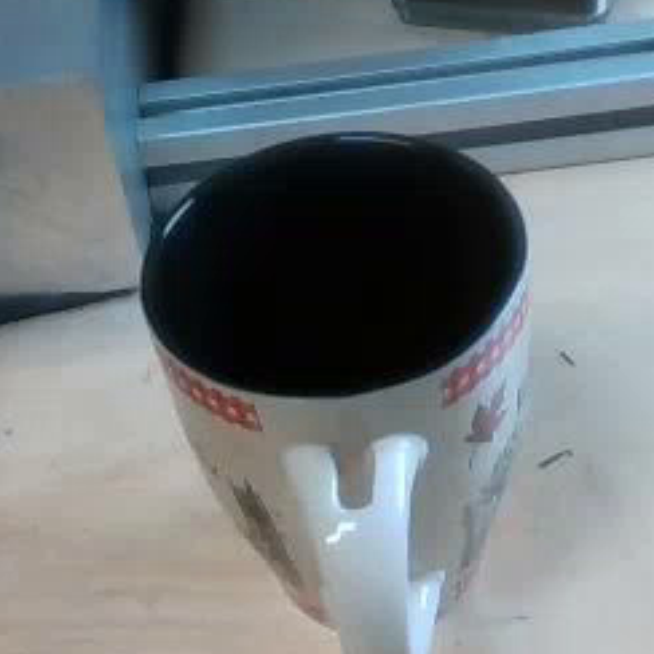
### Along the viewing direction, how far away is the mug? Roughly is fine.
Approximately 40 centimetres.

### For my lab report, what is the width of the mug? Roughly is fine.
Probably around 7 centimetres.

